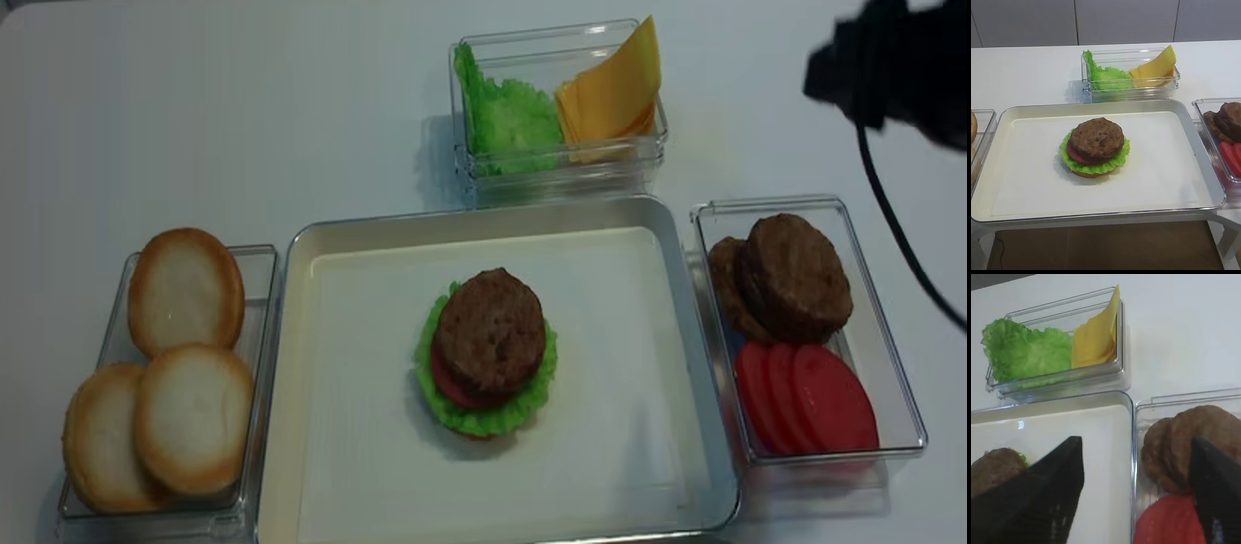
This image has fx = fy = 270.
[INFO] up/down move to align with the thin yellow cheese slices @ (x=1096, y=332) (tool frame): Up by 1.2 cm.
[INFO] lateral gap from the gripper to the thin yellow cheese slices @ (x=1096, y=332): Left by 5.7 cm.
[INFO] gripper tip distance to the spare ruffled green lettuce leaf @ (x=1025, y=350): 36.9 cm.
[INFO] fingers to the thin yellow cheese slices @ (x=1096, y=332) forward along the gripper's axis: 30.6 cm.
